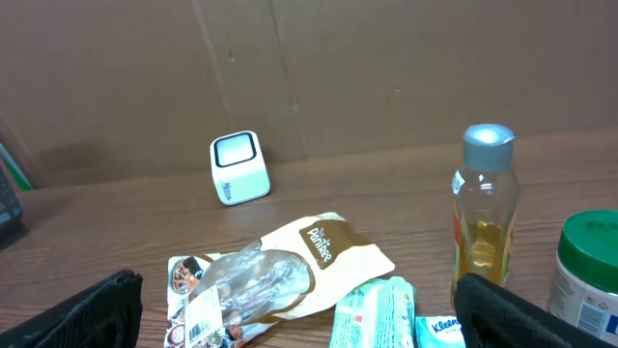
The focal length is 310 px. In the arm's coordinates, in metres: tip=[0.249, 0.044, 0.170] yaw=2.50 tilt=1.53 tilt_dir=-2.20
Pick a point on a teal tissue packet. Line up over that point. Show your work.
Teal tissue packet: at (374, 310)
Going straight down, the gripper lands: below the picture
Offset right in the picture: about 0.026 m
Offset up in the picture: about 0.114 m
Picture right, in the arm's axes = (cos(yaw), sin(yaw)) = (cos(2.50), sin(2.50)) = (-0.801, 0.598)
Picture up, in the arm's axes = (-sin(yaw), cos(yaw)) = (-0.598, -0.801)
Move = offset right * picture right + offset up * picture up = 0.026 * (-0.801, 0.598) + 0.114 * (-0.598, -0.801) = (-0.089, -0.076) m
Goal = tip + move = (0.249, 0.044) + (-0.089, -0.076) = (0.160, -0.032) m
Length of the move = sqrt((-0.089)^2 + (-0.076)^2) = 0.117 m
Already lined up (within 0.02 m)? 0.117 >= 0.02, so no
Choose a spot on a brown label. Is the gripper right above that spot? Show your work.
Brown label: at (329, 237)
Going straight down, the gripper lands: below the picture
Offset right in the picture: about -0.006 m
Offset up in the picture: about 0.210 m
Picture right, in the arm's axes = (cos(yaw), sin(yaw)) = (cos(2.50), sin(2.50)) = (-0.801, 0.598)
Picture up, in the arm's axes = (-sin(yaw), cos(yaw)) = (-0.598, -0.801)
Move = offset right * picture right + offset up * picture up = -0.006 * (-0.801, 0.598) + 0.210 * (-0.598, -0.801) = (-0.121, -0.172) m
Goal = tip + move = (0.249, 0.044) + (-0.121, -0.172) = (0.128, -0.128) m
Length of the move = sqrt((-0.121)^2 + (-0.172)^2) = 0.210 m
Lined up (within 0.02 m)? 0.210 >= 0.02, so no
